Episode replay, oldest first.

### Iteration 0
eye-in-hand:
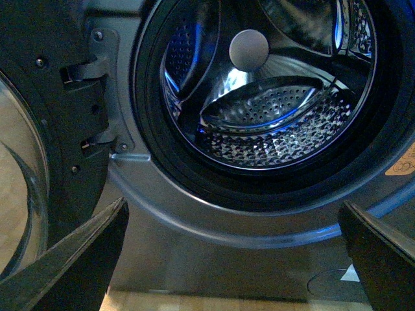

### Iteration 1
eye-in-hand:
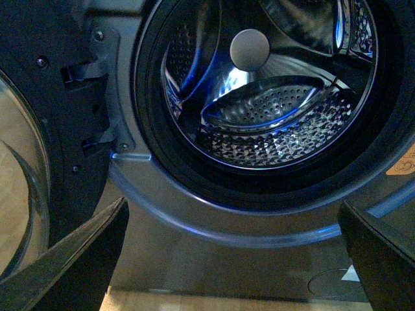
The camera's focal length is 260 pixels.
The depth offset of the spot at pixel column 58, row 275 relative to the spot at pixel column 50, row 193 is -0.201 m.
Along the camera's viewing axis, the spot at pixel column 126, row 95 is 0.323 m out.
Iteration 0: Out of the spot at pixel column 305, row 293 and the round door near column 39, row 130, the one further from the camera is the spot at pixel column 305, row 293.
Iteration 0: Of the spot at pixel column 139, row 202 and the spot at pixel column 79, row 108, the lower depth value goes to the spot at pixel column 79, row 108.
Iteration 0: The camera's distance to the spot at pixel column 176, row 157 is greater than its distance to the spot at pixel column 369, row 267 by 0.310 m.
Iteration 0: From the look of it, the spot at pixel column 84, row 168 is 0.303 m from the camera.
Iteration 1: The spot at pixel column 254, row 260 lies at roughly 0.487 m from the camera.
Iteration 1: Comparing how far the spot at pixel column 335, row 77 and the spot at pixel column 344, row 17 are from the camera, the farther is the spot at pixel column 335, row 77.
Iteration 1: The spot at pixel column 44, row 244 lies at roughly 0.222 m from the camera.
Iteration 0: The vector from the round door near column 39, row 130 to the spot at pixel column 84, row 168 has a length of 0.078 m.
